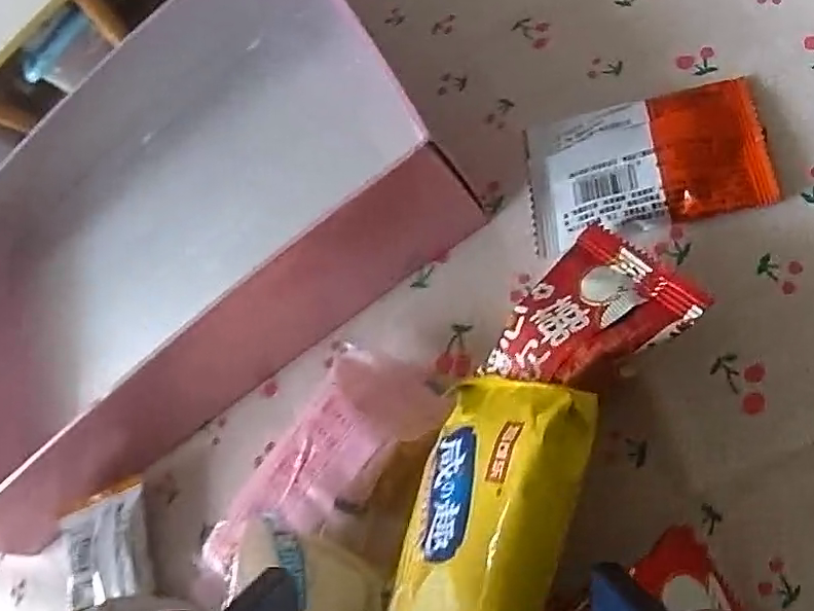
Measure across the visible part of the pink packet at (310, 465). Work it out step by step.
Actual size ≈ 3.1 cm
Opposite edges: (277, 441), (365, 505)
Apparent size = √((365 - 277)² + (505 - 441)²) = 109 px
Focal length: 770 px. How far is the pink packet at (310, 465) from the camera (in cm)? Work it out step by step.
Distance from the camera = focal length × actual size / apparent size = 770 × 3.1 / 109 = 21.9 cm
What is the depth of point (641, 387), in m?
0.187
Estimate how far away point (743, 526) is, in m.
0.164
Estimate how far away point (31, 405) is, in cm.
31.6
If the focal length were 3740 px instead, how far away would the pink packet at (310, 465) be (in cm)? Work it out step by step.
Distance from the camera = focal length × actual size / apparent size = 3740 × 3.1 / 109 = 106.4 cm
